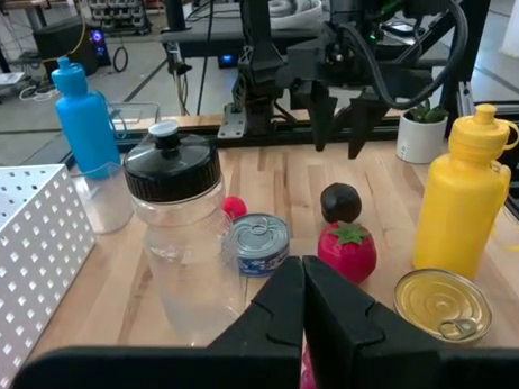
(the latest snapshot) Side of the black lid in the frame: left.
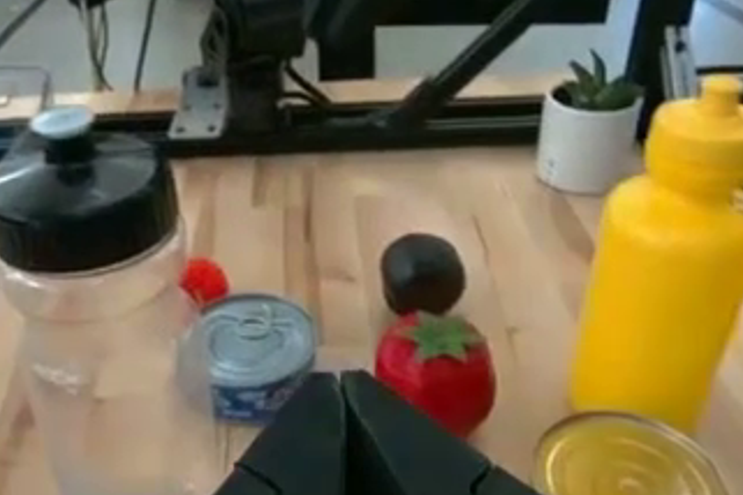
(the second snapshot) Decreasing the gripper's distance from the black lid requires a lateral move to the left.
